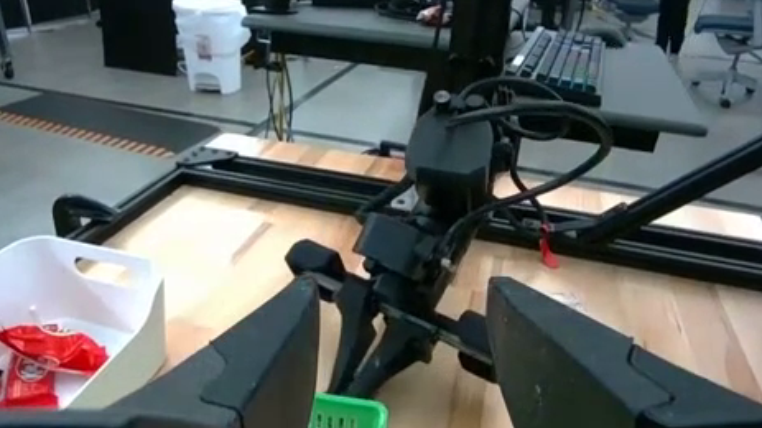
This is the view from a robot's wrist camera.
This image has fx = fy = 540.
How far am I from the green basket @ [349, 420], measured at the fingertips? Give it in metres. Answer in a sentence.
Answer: The Euclidean distance from the gripper fingertips to the green basket @ [349, 420] is 0.248 m.
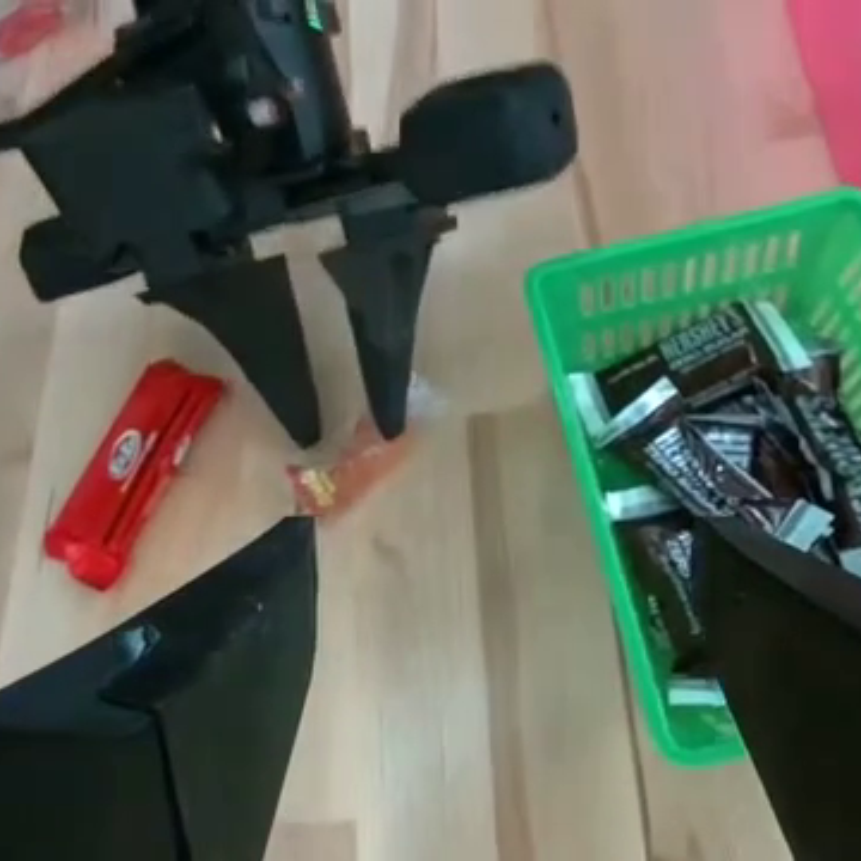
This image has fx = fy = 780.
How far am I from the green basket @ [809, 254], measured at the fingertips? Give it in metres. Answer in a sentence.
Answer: The Euclidean distance from the gripper fingertips to the green basket @ [809, 254] is 0.199 m.
